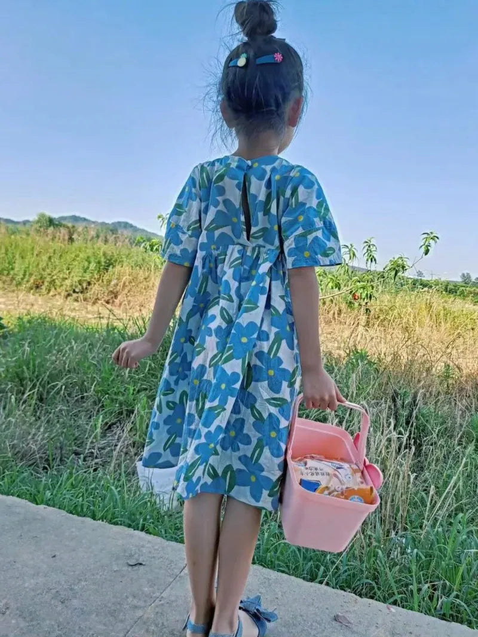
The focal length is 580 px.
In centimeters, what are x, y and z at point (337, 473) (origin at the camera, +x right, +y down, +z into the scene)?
(22, 34, 126)

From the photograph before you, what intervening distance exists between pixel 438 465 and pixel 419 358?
122 cm

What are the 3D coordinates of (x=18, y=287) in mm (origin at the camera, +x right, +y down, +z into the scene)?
(-2801, -390, 7336)

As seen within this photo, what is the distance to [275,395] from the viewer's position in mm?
1267

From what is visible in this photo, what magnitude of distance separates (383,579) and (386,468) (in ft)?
2.63

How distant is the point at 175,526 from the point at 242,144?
4.48 feet

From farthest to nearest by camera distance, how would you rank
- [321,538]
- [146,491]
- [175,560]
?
[146,491], [175,560], [321,538]

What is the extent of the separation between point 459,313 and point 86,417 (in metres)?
3.61

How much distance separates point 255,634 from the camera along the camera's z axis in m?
1.38

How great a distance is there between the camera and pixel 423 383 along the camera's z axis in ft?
12.0

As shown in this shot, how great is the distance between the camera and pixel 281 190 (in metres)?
1.29

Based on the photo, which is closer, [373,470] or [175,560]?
[373,470]

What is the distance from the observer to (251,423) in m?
1.27

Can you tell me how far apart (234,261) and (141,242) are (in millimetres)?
7309

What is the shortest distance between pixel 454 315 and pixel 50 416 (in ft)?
12.1

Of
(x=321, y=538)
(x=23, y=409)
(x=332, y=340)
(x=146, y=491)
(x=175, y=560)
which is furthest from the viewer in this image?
(x=332, y=340)

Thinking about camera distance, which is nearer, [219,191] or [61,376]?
[219,191]

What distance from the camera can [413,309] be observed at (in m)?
5.12

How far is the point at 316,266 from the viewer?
4.08 ft

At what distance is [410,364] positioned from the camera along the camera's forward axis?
3.80 meters

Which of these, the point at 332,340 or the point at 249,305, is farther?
the point at 332,340

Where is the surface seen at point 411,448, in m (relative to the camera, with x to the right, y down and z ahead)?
(0.85, 0.64, 2.85)

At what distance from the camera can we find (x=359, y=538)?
2.09 m
